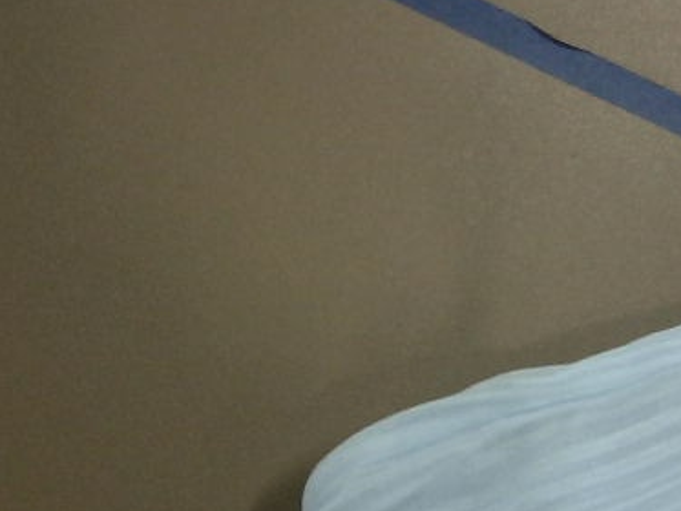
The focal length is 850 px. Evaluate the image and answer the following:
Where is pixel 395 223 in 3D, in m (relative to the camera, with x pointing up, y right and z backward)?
(0.007, 0.011, -0.174)

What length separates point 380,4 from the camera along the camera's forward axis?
18.1 centimetres

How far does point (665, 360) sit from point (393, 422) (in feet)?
0.201

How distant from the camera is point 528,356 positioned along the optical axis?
0.571ft

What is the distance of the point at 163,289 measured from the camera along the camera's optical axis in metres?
0.162

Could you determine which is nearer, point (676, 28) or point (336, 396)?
point (336, 396)

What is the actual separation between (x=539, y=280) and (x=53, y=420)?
9.8 centimetres

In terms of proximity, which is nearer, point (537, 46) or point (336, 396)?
point (336, 396)

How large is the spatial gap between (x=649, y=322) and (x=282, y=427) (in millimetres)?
83

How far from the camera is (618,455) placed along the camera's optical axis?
0.545ft

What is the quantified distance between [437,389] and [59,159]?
0.085m

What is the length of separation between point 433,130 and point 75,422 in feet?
0.296

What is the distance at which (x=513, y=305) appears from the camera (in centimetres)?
17.5

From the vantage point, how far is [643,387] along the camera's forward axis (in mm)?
171

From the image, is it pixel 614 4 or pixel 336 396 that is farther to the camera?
pixel 614 4

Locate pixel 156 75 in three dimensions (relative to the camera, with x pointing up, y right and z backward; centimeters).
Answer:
(3.5, -3.6, -17.0)

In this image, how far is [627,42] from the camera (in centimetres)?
19.0

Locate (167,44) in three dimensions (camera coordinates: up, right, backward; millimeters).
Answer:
(42, -34, -171)

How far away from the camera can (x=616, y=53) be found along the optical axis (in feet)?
0.621

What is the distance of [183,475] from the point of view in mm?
156

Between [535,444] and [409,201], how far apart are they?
0.180 feet
